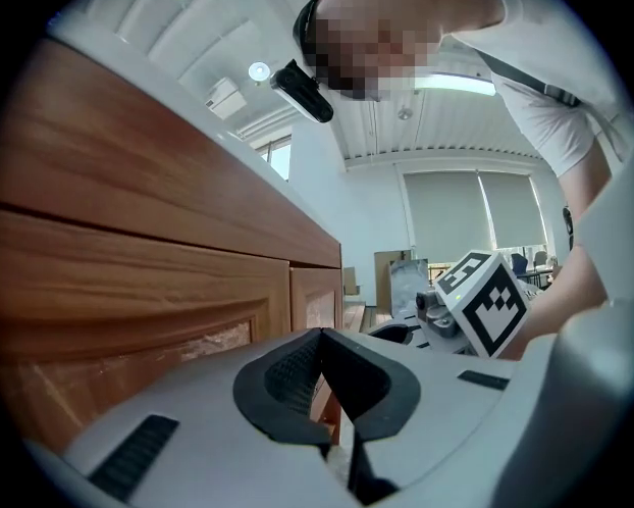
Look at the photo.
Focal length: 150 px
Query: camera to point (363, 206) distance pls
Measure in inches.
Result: Roughly 119.1 in.
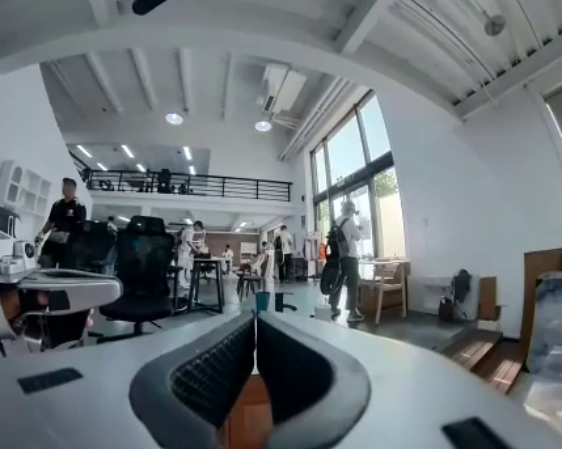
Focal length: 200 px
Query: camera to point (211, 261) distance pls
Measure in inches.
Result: Roughly 108.2 in.
